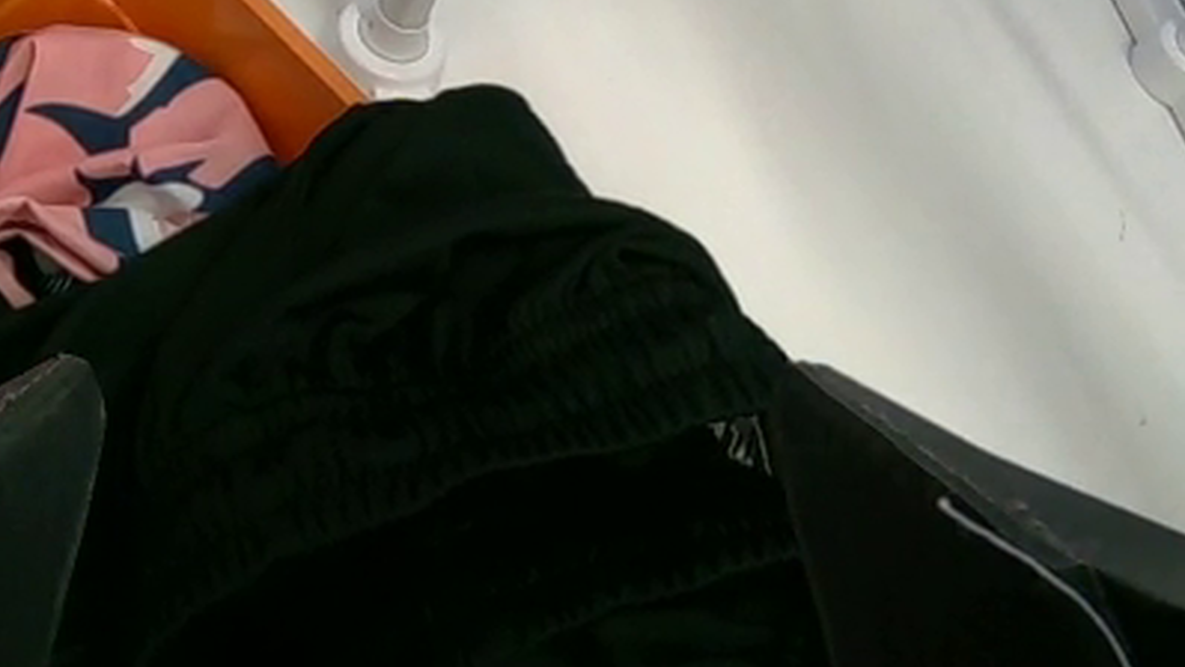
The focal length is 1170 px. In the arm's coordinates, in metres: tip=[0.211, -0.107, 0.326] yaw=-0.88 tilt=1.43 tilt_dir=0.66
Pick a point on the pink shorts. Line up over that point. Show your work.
Pink shorts: pixel (66, 159)
Where the gripper would land: (285, 659)
Gap right in the picture ≈ -0.081 m
Gap up in the picture ≈ 0.161 m
Picture right, in the arm's axes = (cos(yaw), sin(yaw)) = (cos(-0.88), sin(-0.88)) = (0.637, -0.771)
Picture up, in the arm's axes = (-sin(yaw), cos(yaw)) = (0.771, 0.637)
Move = gap right × picture right + gap up × picture up = -0.081 × (0.637, -0.771) + 0.161 × (0.771, 0.637) = (0.073, 0.165) m
Goal = tip + move = (0.211, -0.107) + (0.073, 0.165) = (0.284, 0.058) m
Length of the move = √(0.073² + 0.165²) = 0.180 m
Already lined up (within 0.02 m)? 0.180 ≥ 0.02, so no
